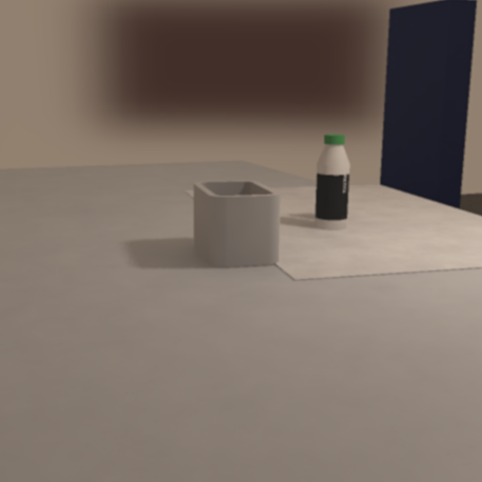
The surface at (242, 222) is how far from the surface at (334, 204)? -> Around 9.8 inches.
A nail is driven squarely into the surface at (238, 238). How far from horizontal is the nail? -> Around 0°.
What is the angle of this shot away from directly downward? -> Around 77°.
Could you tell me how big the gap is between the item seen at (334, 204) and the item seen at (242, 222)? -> Around 5.3 inches.
